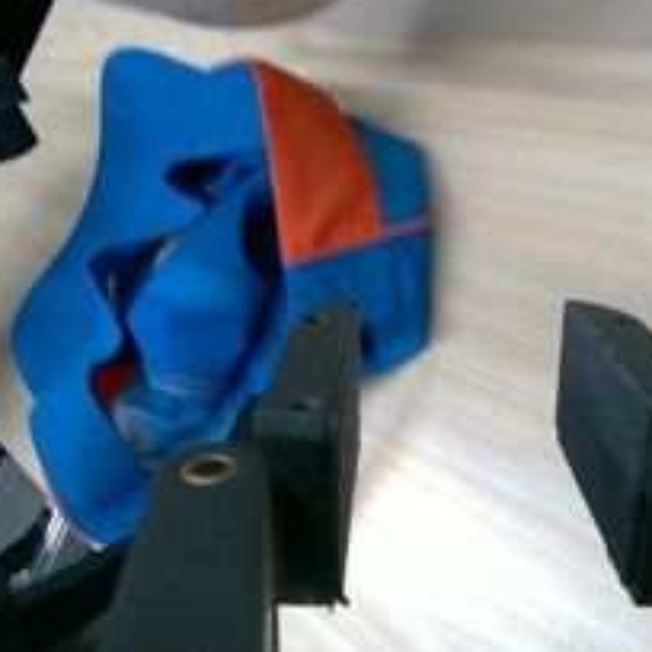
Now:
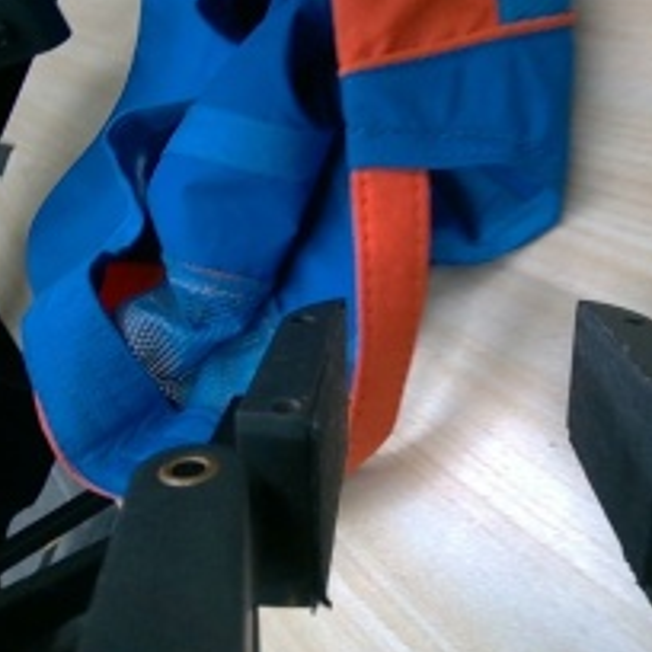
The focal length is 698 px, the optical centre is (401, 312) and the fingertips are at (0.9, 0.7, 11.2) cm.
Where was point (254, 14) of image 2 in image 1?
[207, 181]
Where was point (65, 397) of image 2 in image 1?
[70, 475]
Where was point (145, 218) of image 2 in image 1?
[124, 332]
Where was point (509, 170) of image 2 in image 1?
[391, 319]
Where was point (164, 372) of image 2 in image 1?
[145, 451]
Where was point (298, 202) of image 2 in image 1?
[247, 327]
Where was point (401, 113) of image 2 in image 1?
[323, 287]
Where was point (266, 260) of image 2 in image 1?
[224, 367]
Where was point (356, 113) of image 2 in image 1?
[294, 287]
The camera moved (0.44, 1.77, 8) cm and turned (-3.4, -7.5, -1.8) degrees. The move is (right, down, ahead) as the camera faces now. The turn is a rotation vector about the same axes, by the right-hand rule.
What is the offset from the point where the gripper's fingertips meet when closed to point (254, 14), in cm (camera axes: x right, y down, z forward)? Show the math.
In image 1: (207, 181)
Lens distortion: small
Without the rotation = (207, 181) rotated by (3.4, 7.5, 1.8) degrees = (305, 137)
Disparity in y = 137 - 14 = 123 px
Pixels from centre = 137 - 312 = -175 px
Depth = (focal length * move down - pixels from centre * move ahead) / disparity = (698 * 1.77 - (-175) * 8) / 123 = (1235.46 - (-1400)) / 123 = 2635.46 / 123 = 21.4 cm
Right of the camera = (x - centre x) * depth / focal length = (254 - 401) * 21.4 / 698 = -4.5 cm
Down from the camera = (y - centre y) * depth / focal length = (14 - 312) * 21.4 / 698 = -9.1 cm
Offset = (right, down, depth) - fingertips = (-4.5, -9.1, 21.4) - (0.9, 0.7, 11.2) = (-5.4, -9.8, 10.2) cm
Would closing now pinch that exact spot? no
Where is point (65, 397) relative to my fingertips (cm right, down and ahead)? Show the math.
In image 1: (70, 475)
Lens distortion: small
Without the rotation = (70, 475) rotated by (3.4, 7.5, 1.8) degrees = (175, 416)
Disparity in x = 175 - 65 = 110 px
Pixels from centre = 175 - 401 = -226 px
Depth = (focal length * move right - pixels from centre * move ahead) / disparity = (698 * 0.44 - (-226) * 8) / 110 = (307.12 - (-1808)) / 110 = 2115.12 / 110 = 19.2 cm
Right of the camera = (x - centre x) * depth / focal length = (65 - 401) * 19.2 / 698 = -9.2 cm
Down from the camera = (y - centre y) * depth / focal length = (397 - 312) * 19.2 / 698 = 2.3 cm
Offset = (right, down, depth) - fingertips = (-9.2, 2.3, 19.2) - (0.9, 0.7, 11.2) = (-10.1, 1.6, 8.0) cm
Would closing now pinch that exact spot? no
